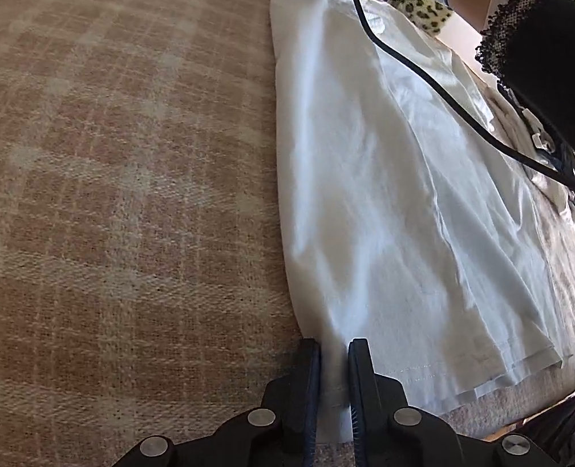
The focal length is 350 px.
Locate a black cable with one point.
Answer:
[451, 100]

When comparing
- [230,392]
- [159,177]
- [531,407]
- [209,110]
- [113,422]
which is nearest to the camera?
[113,422]

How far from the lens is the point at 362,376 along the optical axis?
9.2cm

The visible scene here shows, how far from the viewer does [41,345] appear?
8.0 centimetres

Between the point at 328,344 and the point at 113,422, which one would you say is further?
the point at 328,344

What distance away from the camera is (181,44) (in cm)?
16.8

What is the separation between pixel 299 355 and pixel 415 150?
0.153 m

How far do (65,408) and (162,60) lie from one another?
15.7cm

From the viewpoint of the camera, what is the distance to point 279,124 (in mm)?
168

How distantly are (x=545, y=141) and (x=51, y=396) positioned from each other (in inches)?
23.44

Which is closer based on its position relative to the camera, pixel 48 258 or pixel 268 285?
pixel 48 258

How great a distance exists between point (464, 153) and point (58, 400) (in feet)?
1.085

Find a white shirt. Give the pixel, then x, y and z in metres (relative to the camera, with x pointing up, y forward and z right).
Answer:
(397, 199), at (0.019, 0.182, 0.059)

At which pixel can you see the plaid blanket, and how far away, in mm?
(84, 165), 112 mm

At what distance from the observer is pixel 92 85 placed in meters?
0.128

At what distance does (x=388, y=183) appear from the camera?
0.607ft

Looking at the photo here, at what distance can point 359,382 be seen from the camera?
9.0 centimetres

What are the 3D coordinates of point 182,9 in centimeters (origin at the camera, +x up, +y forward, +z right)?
(14.4, 18.6, -7.2)

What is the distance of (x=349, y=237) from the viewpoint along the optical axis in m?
0.151

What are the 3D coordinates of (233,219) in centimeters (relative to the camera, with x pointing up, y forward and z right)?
(0.6, 13.5, -2.1)
